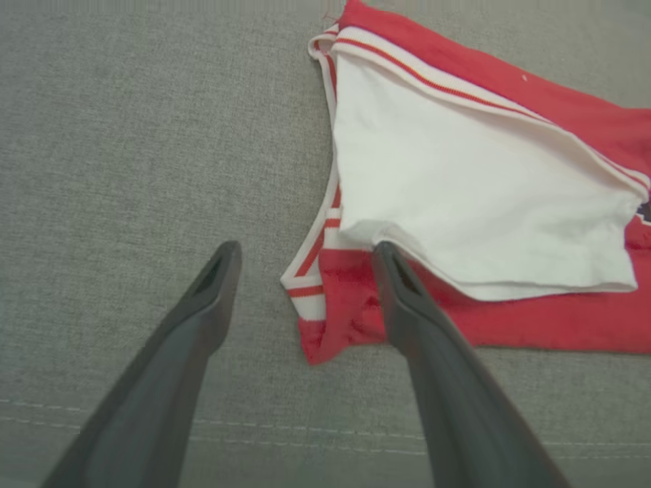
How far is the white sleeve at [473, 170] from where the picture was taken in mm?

157 mm

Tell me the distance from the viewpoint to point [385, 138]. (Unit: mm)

156 mm

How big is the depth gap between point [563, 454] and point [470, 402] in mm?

90 mm

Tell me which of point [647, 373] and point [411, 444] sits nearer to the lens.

point [411, 444]

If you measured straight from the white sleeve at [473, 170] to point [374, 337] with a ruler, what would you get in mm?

89 mm

